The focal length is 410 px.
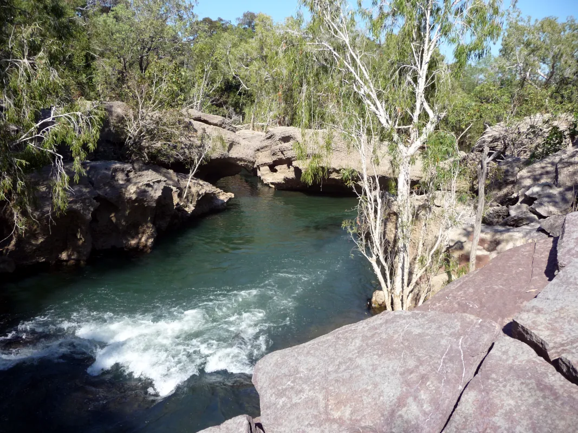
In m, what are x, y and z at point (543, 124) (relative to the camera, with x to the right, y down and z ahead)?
(8.68, -3.16, 14.02)

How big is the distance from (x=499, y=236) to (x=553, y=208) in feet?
6.77

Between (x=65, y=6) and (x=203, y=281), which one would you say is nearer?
(x=203, y=281)

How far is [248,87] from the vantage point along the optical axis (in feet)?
107

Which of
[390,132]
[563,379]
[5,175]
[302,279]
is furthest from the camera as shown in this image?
[302,279]

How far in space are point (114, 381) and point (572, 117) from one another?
1667 centimetres

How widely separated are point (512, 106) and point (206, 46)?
18.6 metres

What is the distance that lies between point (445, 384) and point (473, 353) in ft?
1.68

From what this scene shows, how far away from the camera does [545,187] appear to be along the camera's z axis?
10.4 meters

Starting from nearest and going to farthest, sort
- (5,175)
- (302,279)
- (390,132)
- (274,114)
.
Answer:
(5,175), (390,132), (302,279), (274,114)

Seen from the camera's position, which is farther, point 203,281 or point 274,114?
point 274,114

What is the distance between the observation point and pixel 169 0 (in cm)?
2612

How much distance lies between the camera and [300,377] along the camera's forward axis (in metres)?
4.35

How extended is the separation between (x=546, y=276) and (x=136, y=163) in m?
11.7

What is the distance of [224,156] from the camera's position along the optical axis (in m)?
19.2

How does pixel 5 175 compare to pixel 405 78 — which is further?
pixel 405 78

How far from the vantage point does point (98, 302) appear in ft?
30.2

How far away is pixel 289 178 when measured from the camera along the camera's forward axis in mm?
21359

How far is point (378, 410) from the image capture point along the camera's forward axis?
3.78 m

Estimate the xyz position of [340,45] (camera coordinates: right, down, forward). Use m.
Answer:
(1.28, -4.25, 10.21)

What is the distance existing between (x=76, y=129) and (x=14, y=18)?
3.99 m

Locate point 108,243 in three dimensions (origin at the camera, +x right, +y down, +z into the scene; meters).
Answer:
(-5.31, 0.80, 12.07)

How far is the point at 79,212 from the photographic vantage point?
1052 centimetres
